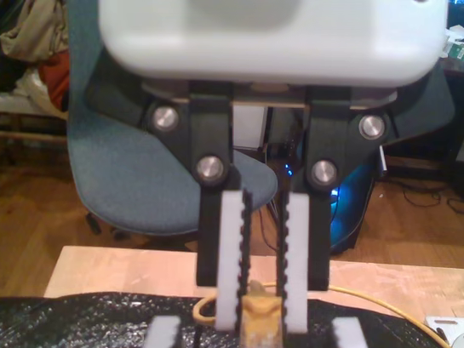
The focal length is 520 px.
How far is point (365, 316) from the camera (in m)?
0.577
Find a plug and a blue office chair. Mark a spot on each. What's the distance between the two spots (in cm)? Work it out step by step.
Plug: pixel (262, 341), depth ≈ 14.3 cm
Blue office chair: pixel (140, 179), depth ≈ 133.9 cm
Gap in the image plane ≈ 34.5 cm
Depth gap = 133.9 - 14.3 = 119.6 cm
Straight-line distance = √(gap in the image plane² + depth gap²) = √(34.5² + 119.6²) = 124.5 cm
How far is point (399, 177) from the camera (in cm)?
262.8
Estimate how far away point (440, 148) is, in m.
2.618
